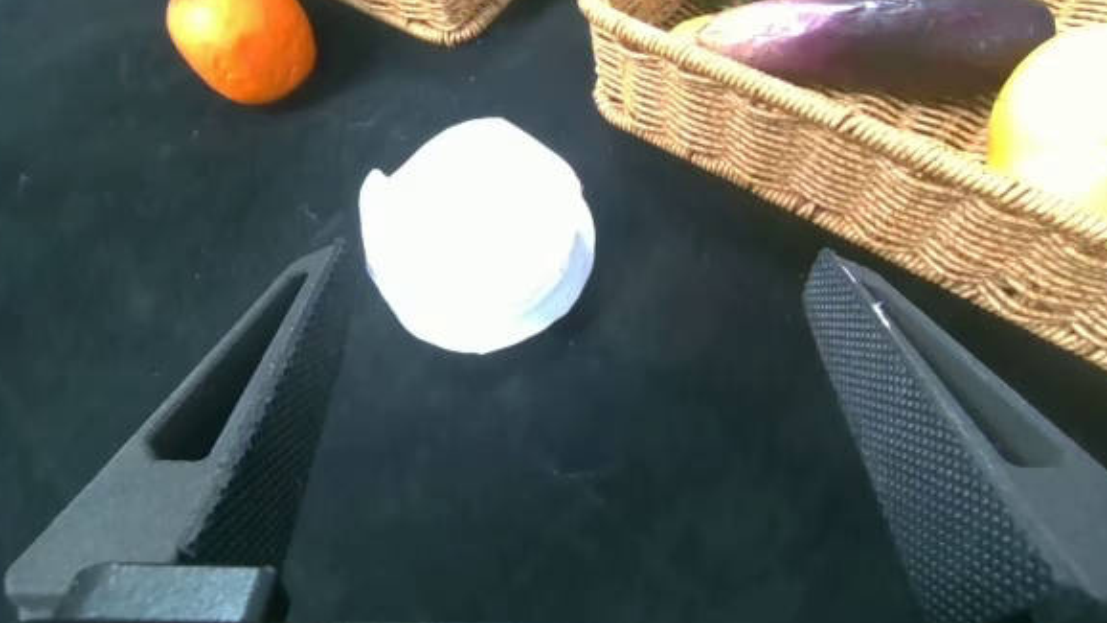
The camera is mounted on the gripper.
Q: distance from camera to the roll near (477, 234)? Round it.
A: 27 cm
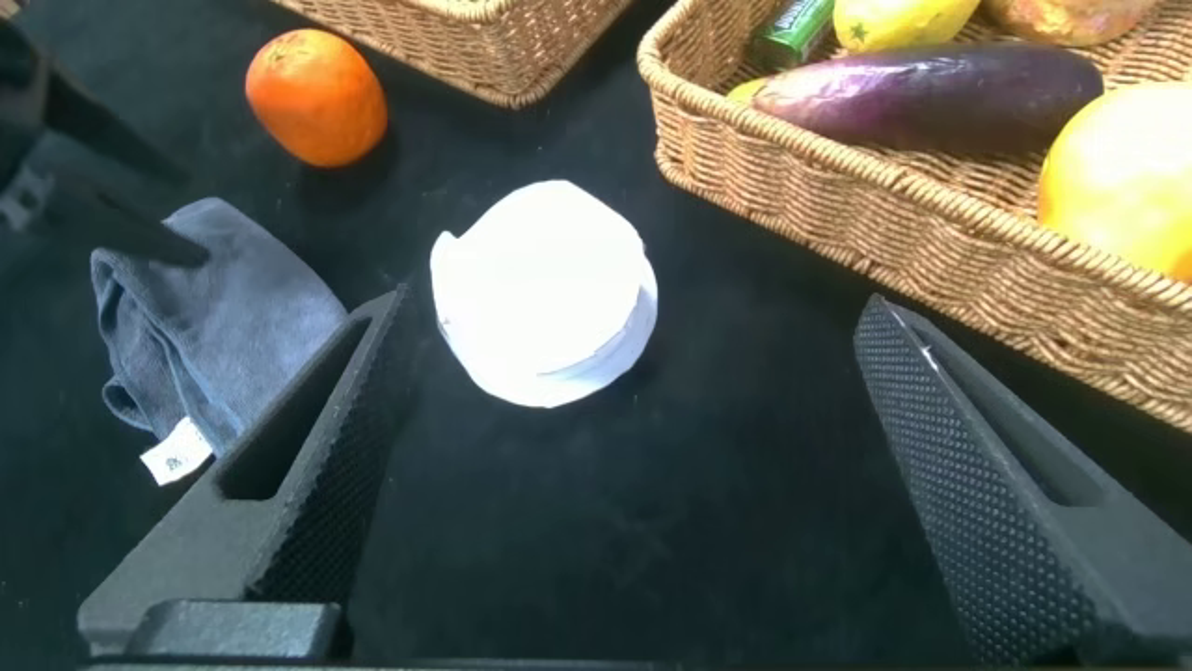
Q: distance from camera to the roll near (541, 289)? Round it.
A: 27 cm
